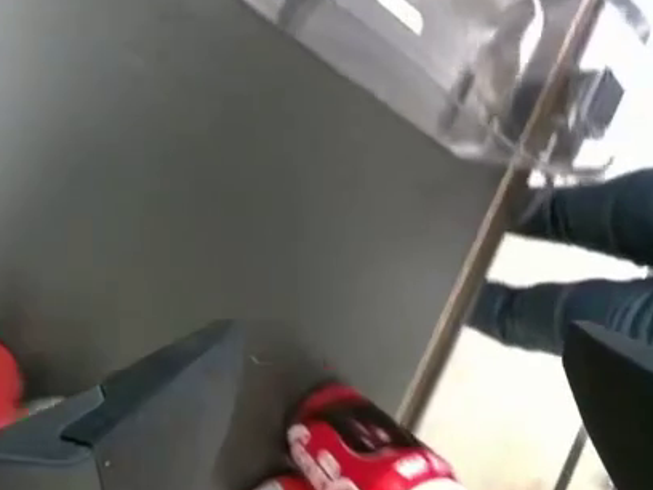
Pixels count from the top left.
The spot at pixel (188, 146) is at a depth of 0.306 m.
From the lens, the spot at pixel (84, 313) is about 0.297 m away.
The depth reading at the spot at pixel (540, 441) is 1.836 m.
